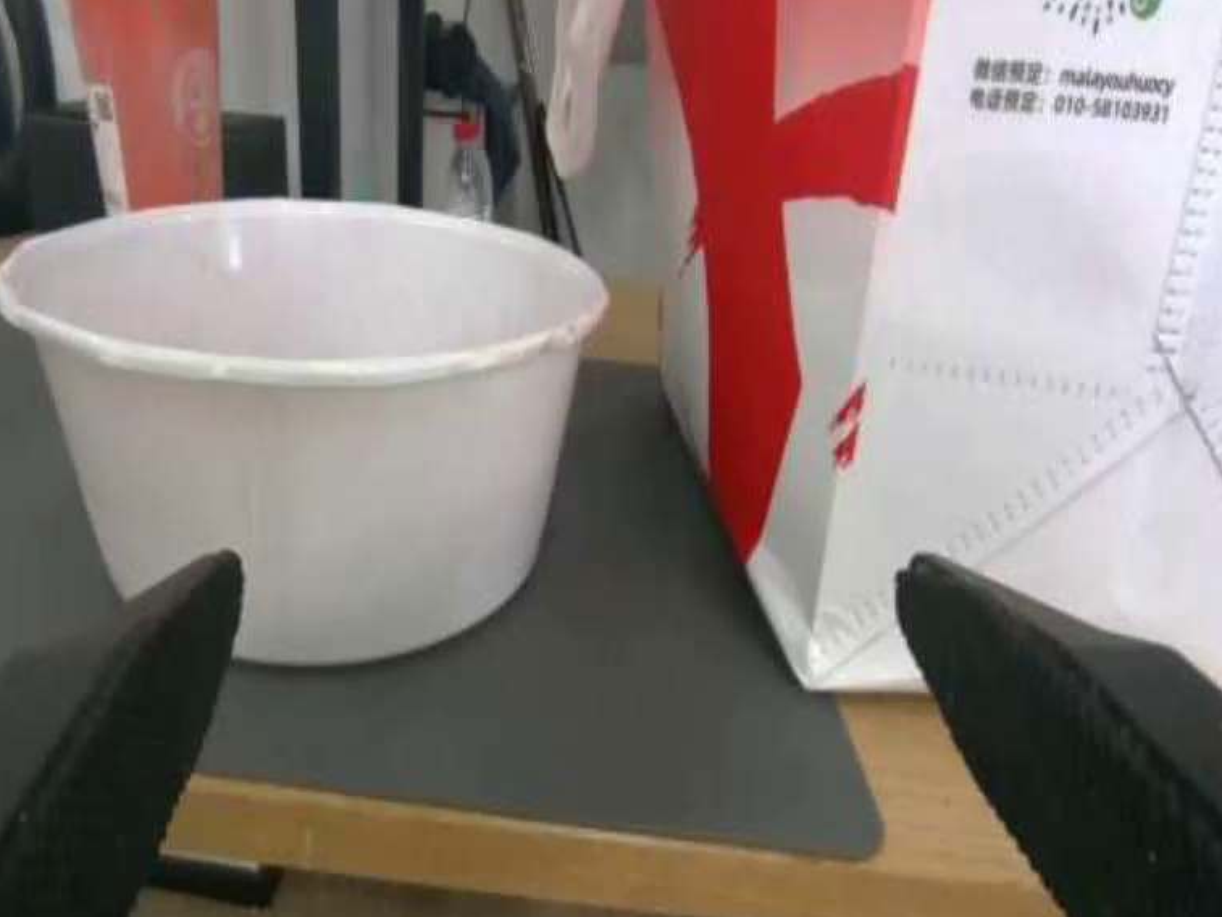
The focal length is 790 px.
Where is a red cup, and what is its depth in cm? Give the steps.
Pixel: (147, 46)
Edge pixels: (88, 104), (219, 101)
Apparent size = sqrt((219 - 88)^2 + (104 - 101)^2) = 131 px
True size ≈ 6.7 cm
Distance from the camera = focal length * true size / apparent size = 790 * 6.7 / 131 = 40.4 cm
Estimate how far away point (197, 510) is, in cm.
23.5
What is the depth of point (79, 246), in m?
0.329
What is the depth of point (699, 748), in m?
0.244
